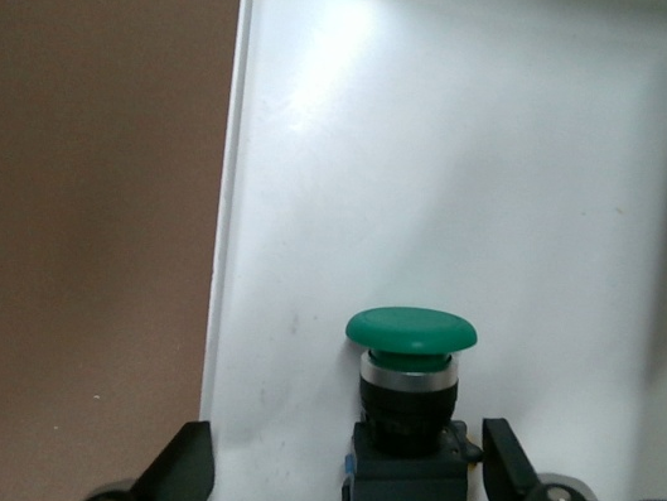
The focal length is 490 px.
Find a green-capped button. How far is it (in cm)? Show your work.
Pixel: (405, 338)
Edge pixels: (351, 338), (475, 338)
Span in pixels = 475 − 351 = 124 px
Real span ≈ 3.5 cm
Depth = focal length × real span / span in pixels = 490 × 3.5 / 124 = 13.8 cm
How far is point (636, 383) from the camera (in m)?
0.169
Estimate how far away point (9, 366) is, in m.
0.236
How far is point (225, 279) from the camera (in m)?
0.157
